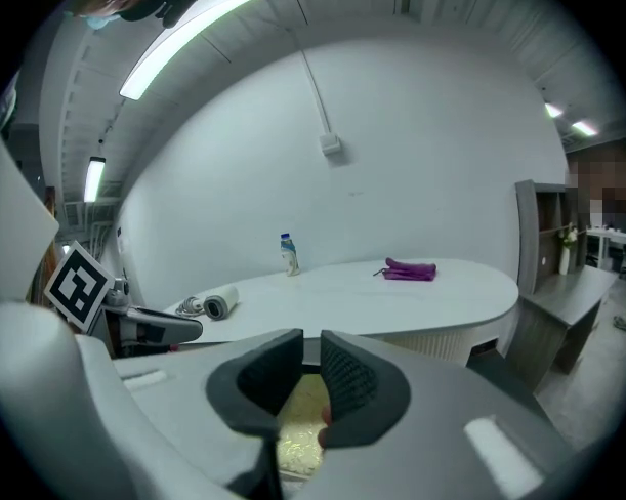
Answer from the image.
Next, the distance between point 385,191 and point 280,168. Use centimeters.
That's roughly 55.1 cm.
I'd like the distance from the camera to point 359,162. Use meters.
0.669 m from the camera.
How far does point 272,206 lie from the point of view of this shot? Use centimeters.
81.4 cm, roughly.
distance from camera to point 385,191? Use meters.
Depth: 0.661 m.
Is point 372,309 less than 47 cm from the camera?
yes
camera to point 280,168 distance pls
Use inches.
Approximately 30.3 in.
